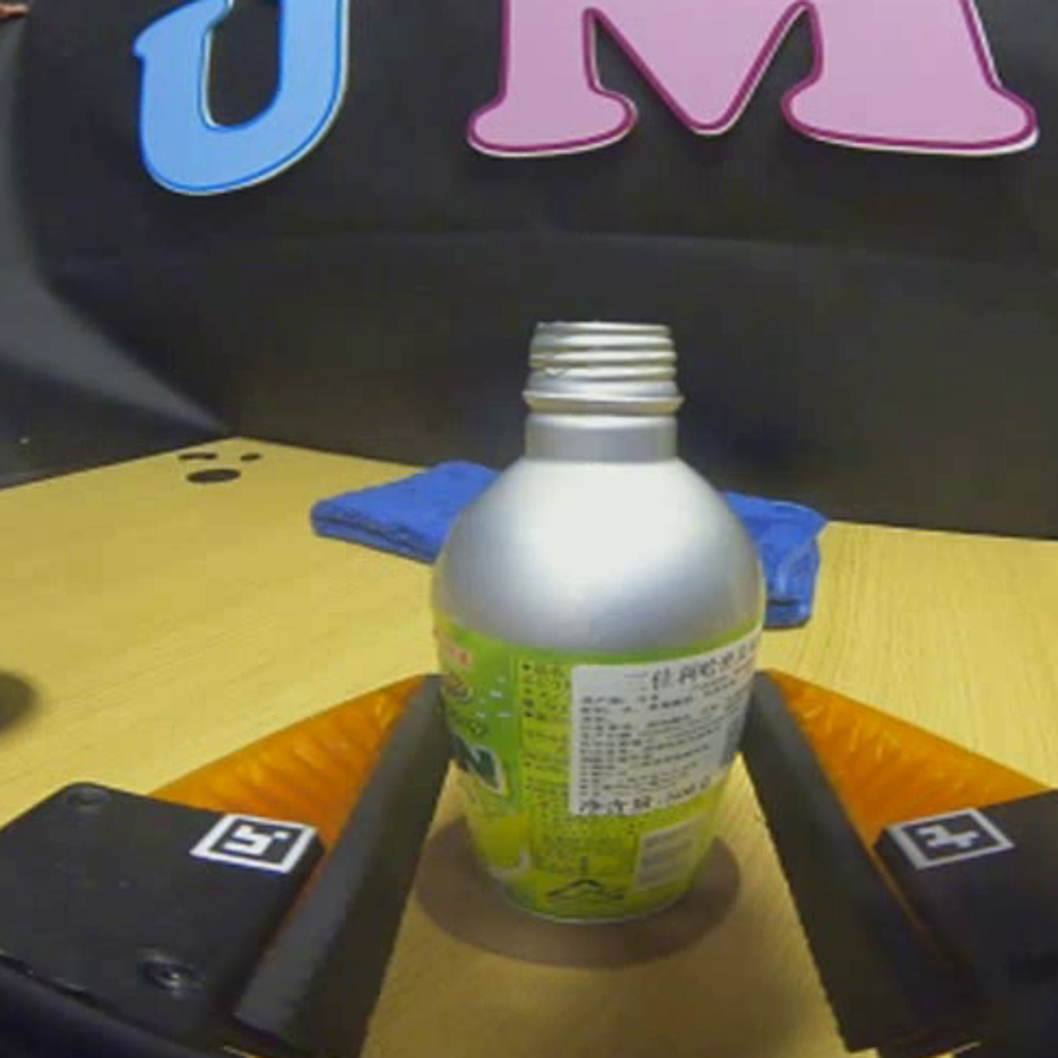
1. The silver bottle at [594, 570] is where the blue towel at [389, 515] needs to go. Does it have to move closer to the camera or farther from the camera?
closer
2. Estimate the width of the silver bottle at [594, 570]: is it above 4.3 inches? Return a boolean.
false
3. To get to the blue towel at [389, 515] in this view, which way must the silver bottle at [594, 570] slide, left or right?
left
